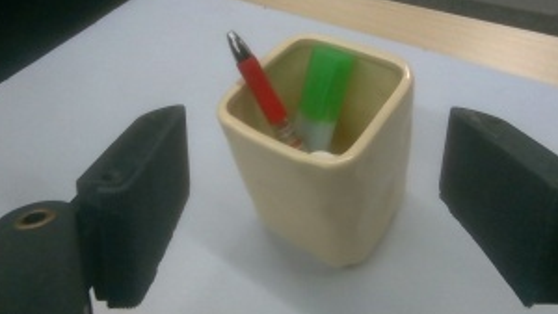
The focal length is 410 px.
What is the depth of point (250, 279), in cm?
25.7
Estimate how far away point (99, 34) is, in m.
0.507
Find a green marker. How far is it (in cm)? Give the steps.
Pixel: (330, 69)
Endpoints: (304, 95), (340, 104)
Size in the image = sqrt((340 - 304)**2 + (104 - 95)**2) = 37 px
True size ~ 2.1 cm
Depth = focal length * true size / size in the image = 410 * 2.1 / 37 = 23.3 cm
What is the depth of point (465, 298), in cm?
23.0
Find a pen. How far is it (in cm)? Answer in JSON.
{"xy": [253, 73], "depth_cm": 21.4}
